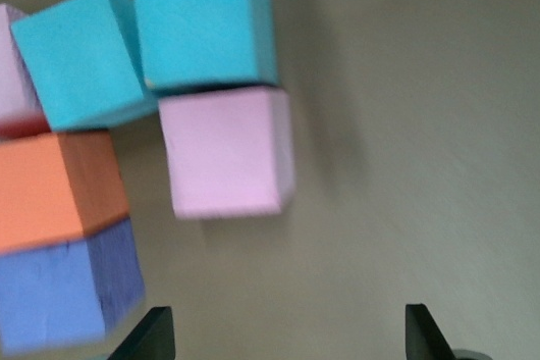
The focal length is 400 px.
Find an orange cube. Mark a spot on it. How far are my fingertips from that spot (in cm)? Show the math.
Where the fingertips would meet: pixel (290, 309), depth ≈ 16.4 cm
Orange cube: pixel (48, 189), depth ≈ 22.0 cm
Ahead = object depth - fingertip depth = 22.0 - 16.4 = 5.6 cm
Right of the fingertips ≈ -14.0 cm
Down from the fingertips ≈ -4.7 cm
Straight-line distance = sqrt(ahead^2 + right^2 + down^2) = sqrt(5.6^2 + (-14.0)^2 + (-4.7)^2) = 15.8 cm
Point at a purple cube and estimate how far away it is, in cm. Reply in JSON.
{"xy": [59, 293], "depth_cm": 23.0}
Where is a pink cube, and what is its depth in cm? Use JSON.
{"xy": [227, 151], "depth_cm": 20.9}
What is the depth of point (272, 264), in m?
0.278
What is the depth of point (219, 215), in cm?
27.8
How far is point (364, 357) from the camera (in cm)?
28.1
